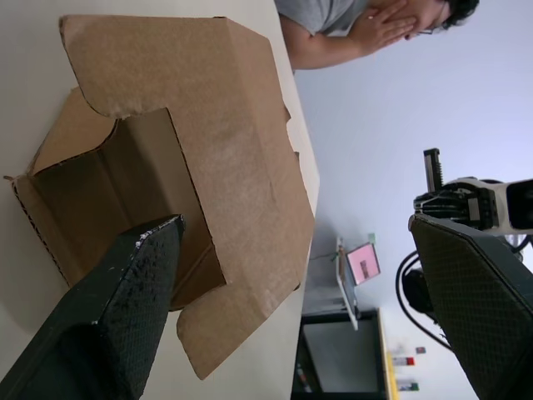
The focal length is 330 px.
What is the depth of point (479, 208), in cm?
30.4
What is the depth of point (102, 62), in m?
0.07
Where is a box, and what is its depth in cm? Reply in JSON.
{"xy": [189, 160], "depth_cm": 9.2}
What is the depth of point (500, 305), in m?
0.06
